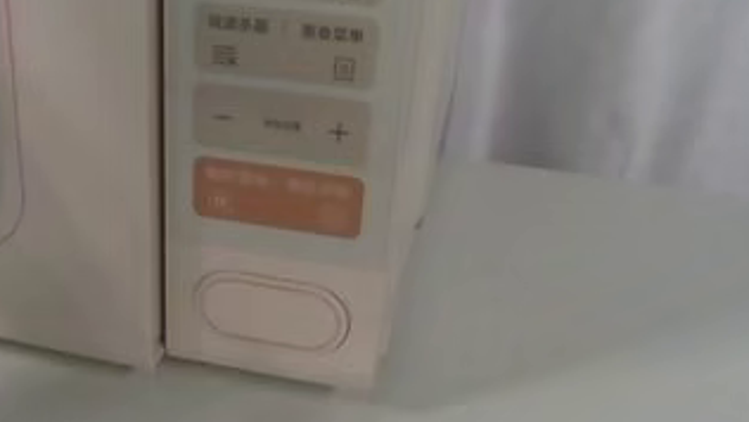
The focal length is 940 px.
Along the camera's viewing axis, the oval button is 34.2 centimetres out.
